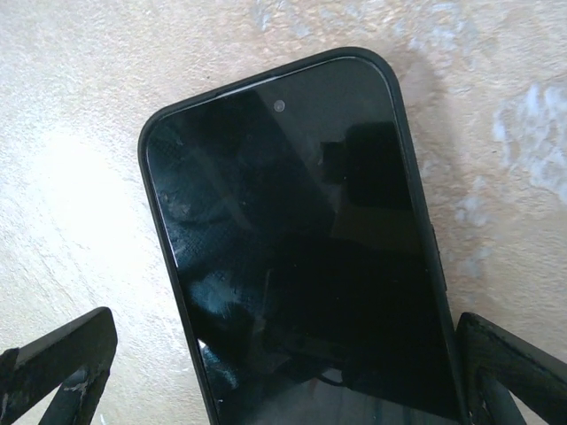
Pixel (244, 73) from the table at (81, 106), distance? The straight-line distance between pixel (244, 73) and the table at (81, 106) is 58 millimetres.
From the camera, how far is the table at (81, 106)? The picture puts the table at (81, 106) at a depth of 116 millimetres.
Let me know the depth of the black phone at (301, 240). The black phone at (301, 240) sits 93 millimetres from the camera.
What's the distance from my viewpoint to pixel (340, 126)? Pixel (340, 126) appears at a camera distance of 87 millimetres.
